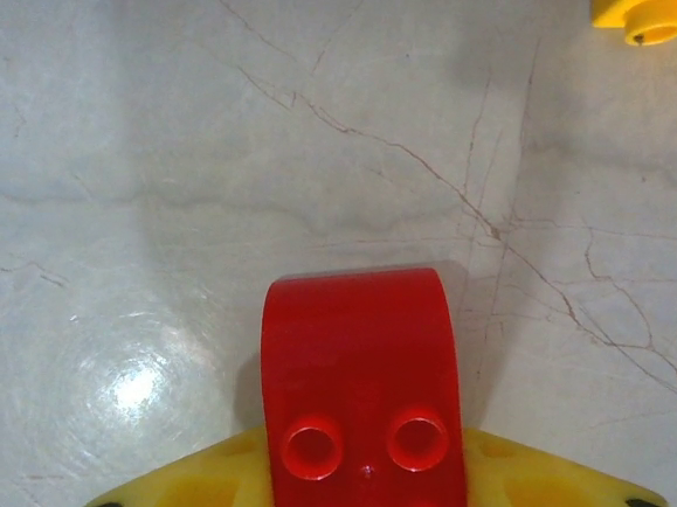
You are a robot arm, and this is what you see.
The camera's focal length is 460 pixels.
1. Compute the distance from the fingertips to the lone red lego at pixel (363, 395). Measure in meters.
0.030
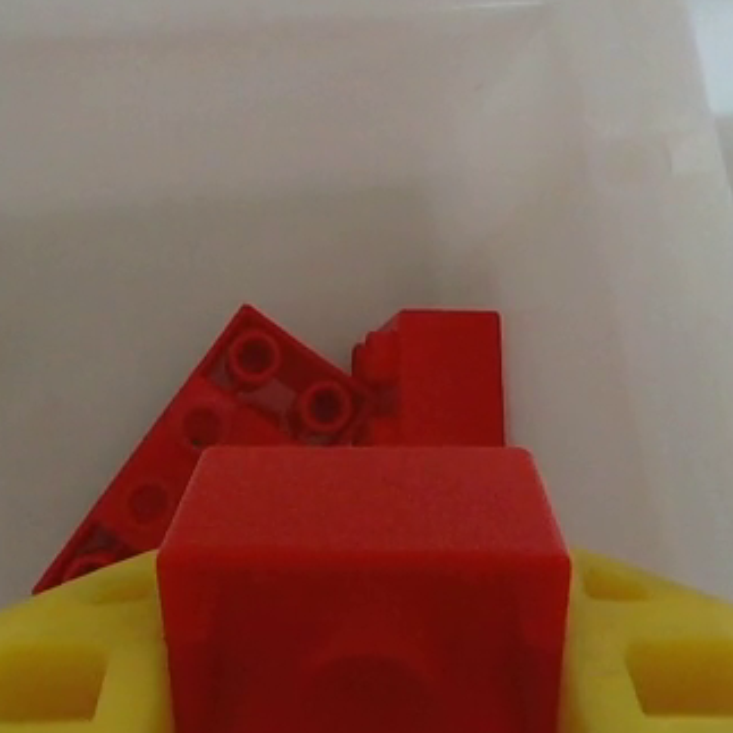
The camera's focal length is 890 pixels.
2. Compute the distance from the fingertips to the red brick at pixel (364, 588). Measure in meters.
0.021
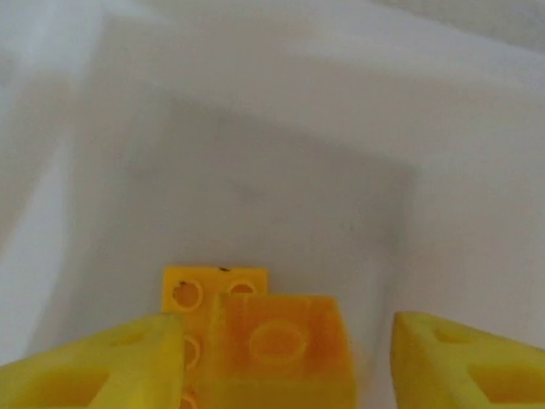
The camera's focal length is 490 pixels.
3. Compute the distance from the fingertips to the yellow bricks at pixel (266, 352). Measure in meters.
0.008
